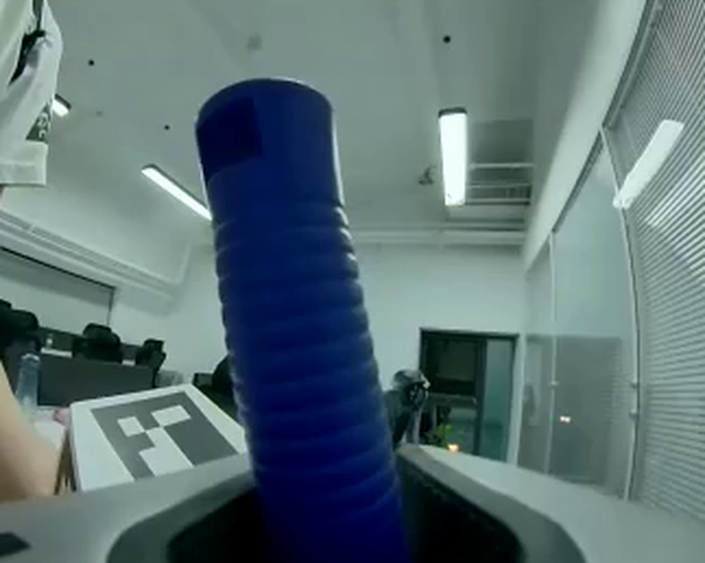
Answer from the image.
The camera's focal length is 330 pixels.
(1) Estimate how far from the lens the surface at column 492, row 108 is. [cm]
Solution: Approximately 283.5 cm.
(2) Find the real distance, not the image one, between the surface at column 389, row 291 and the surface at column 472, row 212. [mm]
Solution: roughly 1455 mm
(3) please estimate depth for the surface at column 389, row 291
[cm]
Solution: The depth is 431.8 cm.
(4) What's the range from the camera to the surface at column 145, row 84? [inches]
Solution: 117.1 in from the camera.
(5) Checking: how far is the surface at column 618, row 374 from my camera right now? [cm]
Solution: 120.6 cm or so.
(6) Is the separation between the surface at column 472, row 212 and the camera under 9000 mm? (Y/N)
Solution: Y.
